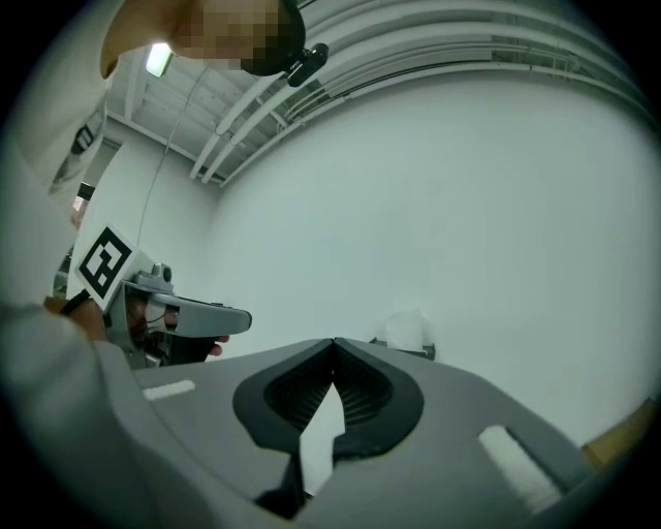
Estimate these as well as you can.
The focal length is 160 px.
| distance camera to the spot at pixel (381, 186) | 56 cm |
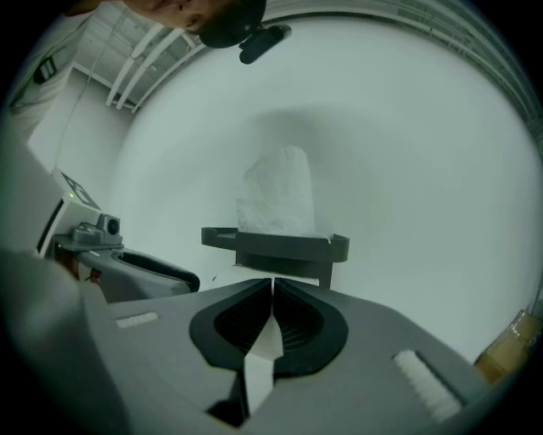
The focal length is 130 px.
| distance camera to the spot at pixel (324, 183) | 19 cm |
